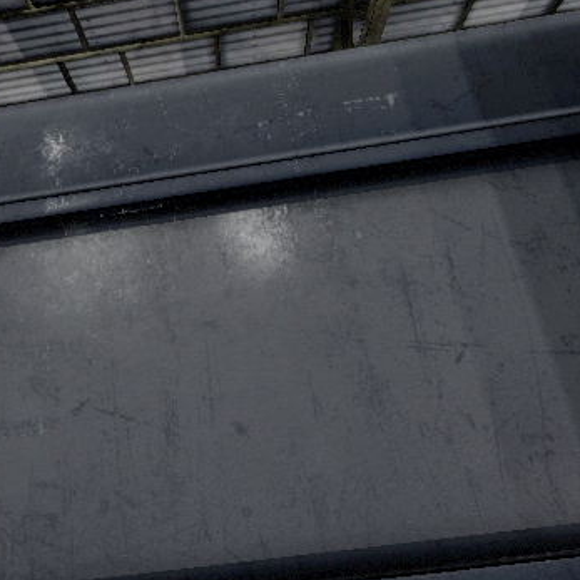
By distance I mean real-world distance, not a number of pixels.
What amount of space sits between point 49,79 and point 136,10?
1939 millimetres

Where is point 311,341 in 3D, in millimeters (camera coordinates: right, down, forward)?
(43, 128, 1429)

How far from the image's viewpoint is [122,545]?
127 cm

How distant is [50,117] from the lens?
1.49 meters

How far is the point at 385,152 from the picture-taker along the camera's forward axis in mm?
1526

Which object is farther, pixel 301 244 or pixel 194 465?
pixel 301 244

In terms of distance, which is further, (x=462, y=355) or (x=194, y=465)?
(x=462, y=355)

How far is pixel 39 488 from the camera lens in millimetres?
1278

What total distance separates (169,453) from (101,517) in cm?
22

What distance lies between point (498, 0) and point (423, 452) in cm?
892

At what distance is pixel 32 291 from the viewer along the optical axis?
140 cm

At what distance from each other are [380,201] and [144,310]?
2.36 feet

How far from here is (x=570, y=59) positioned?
164cm

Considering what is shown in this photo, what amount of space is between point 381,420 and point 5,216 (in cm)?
114

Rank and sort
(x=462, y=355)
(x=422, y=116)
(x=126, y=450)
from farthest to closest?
(x=422, y=116) > (x=462, y=355) > (x=126, y=450)

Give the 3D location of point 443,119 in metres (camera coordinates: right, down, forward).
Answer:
(0.41, -0.48, 1.57)

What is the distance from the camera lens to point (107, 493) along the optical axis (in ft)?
4.24

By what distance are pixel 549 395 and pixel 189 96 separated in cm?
123

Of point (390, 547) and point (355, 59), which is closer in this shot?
point (390, 547)

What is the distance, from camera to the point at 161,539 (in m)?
1.28

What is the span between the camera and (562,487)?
1.39 meters

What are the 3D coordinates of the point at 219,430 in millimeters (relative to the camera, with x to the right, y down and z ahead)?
(-185, 345, 1352)

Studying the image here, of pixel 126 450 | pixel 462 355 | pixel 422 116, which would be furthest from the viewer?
pixel 422 116
